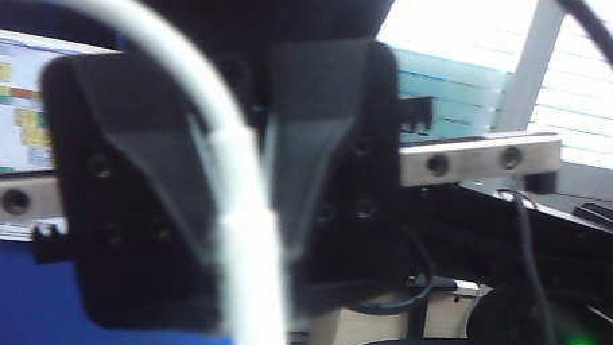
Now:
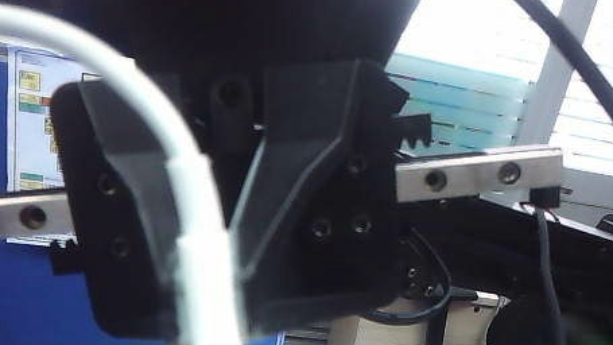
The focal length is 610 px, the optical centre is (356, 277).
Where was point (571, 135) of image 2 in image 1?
[549, 125]
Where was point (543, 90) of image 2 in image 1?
[521, 81]
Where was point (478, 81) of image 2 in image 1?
[456, 71]
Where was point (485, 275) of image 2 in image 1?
[464, 264]
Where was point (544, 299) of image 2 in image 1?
[524, 289]
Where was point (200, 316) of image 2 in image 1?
moved
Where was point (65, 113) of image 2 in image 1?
moved
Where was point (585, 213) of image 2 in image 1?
[563, 202]
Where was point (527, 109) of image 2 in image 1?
[505, 100]
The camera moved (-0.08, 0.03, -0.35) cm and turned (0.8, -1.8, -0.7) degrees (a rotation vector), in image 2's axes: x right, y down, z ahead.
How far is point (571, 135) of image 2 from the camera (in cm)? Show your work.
In image 1: (549, 125)
Lens distortion: small
With the camera's turn undone = (549, 125) rotated by (-0.8, 1.8, 0.7) degrees = (571, 135)
Disparity in x = 571 - 571 = 0 px, too small to triangulate
Depth ≈ 194.0 cm
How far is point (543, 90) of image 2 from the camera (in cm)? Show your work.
In image 1: (521, 81)
Lens distortion: small
With the camera's turn undone = (521, 81) rotated by (-0.8, 1.8, 0.7) degrees = (543, 91)
Disparity in y = 91 - 90 = 1 px, too small to triangulate
Depth ≈ 186.7 cm
